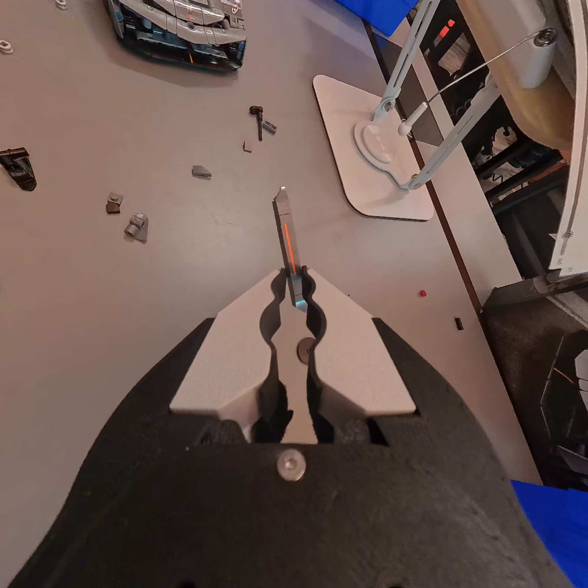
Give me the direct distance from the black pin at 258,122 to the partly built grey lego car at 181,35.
Roughly 3.6in.
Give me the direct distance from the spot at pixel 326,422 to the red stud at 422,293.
Roughly 7.8in.
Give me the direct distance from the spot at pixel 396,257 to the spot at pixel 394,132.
Roughly 8.8in.
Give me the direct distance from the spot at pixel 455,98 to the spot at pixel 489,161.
Roughly 19.4in.
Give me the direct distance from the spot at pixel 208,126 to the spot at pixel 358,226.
Roughly 7.5in.
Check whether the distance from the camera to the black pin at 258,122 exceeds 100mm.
Yes.
